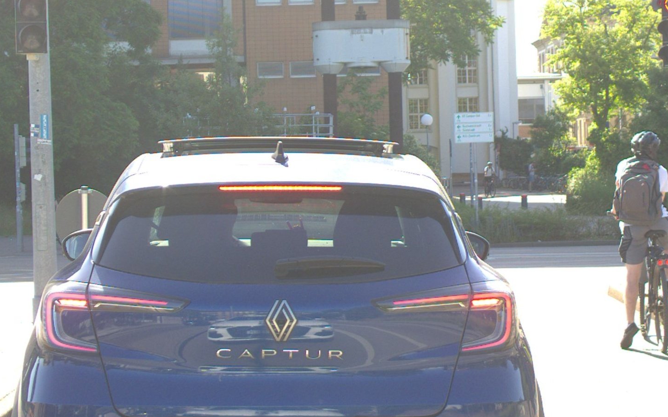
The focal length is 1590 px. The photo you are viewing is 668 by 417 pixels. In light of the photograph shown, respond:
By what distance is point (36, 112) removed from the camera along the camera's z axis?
52635 mm

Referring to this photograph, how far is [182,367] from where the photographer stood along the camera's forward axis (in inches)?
192

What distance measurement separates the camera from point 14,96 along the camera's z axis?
51.4 meters

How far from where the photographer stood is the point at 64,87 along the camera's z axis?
52.4 meters

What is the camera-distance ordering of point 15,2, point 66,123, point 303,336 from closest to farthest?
point 303,336, point 66,123, point 15,2

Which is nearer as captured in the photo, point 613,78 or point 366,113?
point 366,113

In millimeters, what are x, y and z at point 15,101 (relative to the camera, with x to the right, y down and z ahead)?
(-10475, -3484, 52005)

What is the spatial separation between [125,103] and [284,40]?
84.8ft

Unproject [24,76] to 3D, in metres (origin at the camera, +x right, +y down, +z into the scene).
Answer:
(-10.12, -4.29, 51.81)

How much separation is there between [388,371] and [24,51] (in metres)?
49.2

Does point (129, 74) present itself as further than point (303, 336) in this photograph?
Yes

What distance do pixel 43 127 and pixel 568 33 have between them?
34.2 metres

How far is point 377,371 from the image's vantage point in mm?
4906

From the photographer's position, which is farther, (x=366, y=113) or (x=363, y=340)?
(x=366, y=113)

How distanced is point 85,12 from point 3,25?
2763 millimetres

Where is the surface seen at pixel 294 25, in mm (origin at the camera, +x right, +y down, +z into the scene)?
(-1949, -9116, 79346)

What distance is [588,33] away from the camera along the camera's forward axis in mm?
75634

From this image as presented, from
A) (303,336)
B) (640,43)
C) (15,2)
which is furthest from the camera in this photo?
(640,43)

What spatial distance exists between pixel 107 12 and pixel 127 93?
9.66 metres

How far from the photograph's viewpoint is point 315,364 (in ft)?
16.0

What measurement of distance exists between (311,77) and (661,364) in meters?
68.0

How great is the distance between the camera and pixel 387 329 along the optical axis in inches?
194

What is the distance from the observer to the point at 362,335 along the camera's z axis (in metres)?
4.87
